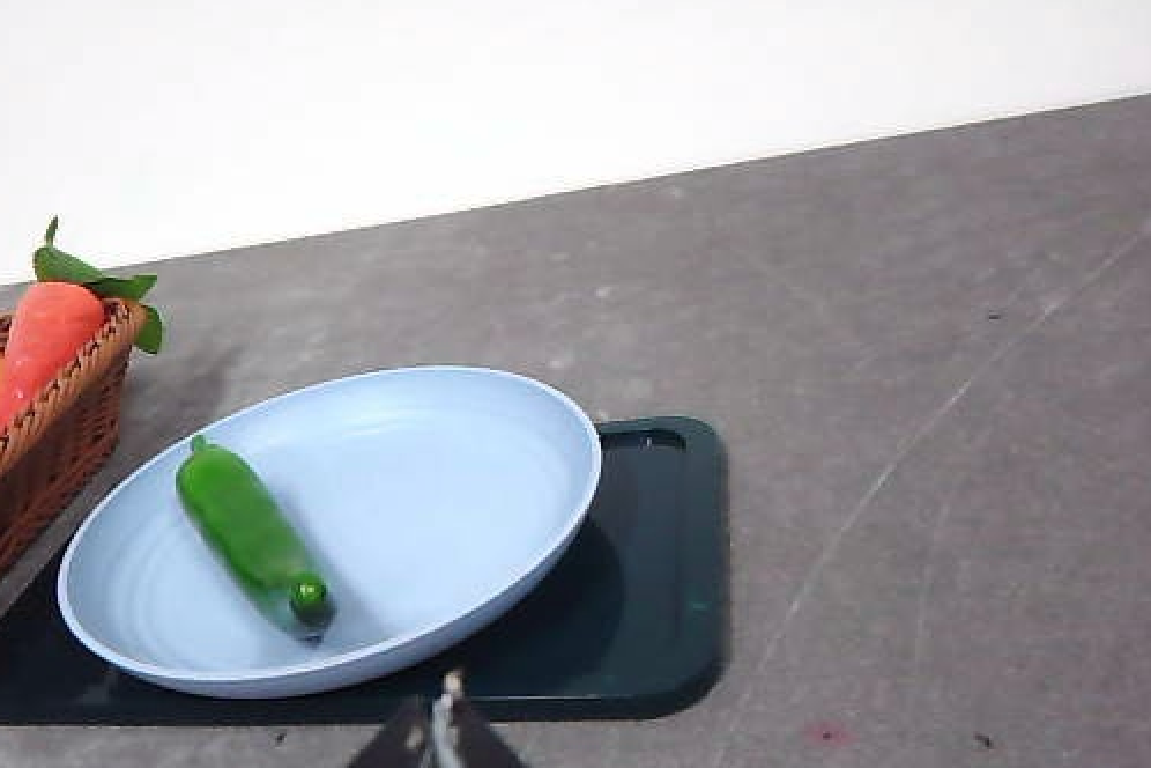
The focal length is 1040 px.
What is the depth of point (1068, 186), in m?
0.527
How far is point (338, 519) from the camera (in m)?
0.401
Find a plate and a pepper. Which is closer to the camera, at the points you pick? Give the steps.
Plate: pixel (433, 486), depth ≈ 40.5 cm
Pepper: pixel (239, 517), depth ≈ 36.5 cm
Depths: 36.5 < 40.5
Closer to the camera: pepper
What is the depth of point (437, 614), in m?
0.340
